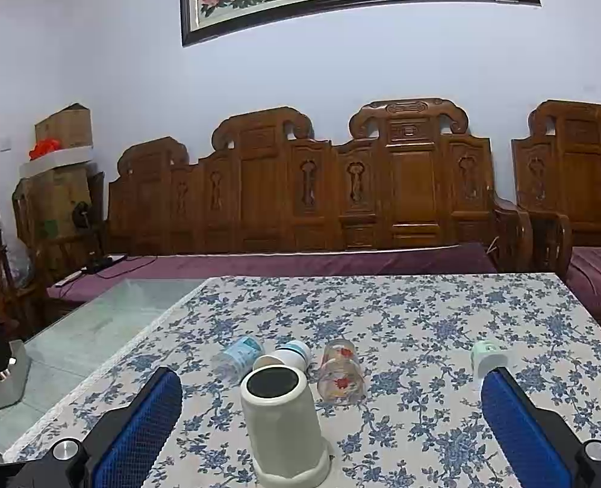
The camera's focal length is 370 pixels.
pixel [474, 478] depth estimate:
32 centimetres
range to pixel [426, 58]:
145 centimetres
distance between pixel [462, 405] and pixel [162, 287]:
94 centimetres
